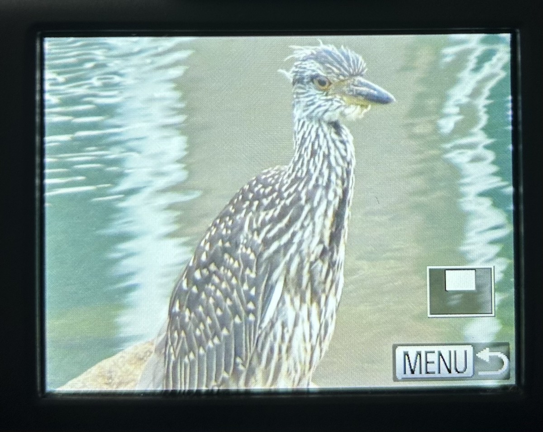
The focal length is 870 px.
Query: Estimate how far from the lens the camera lcd screen is. Reply in plain English.
Result: Relative to the camera, the camera lcd screen sits at a depth of 11.1 cm.
Query: Straight-line distance, the camera lcd screen at 278,212 to the point at 335,259? Reply in plain English.
Result: In the real scene, the camera lcd screen at 278,212 and the point at 335,259 are separated by 0.9 cm, point to point.
Query: Need depth of the point at 335,259 from the camera. Reply in plain English.
Result: In camera coordinates, the point at 335,259 has a depth of 11.1 cm.
Query: What's the depth to the point at 217,192? Reply in plain English.
Result: The range from the camera to the point at 217,192 is 11.1 cm.
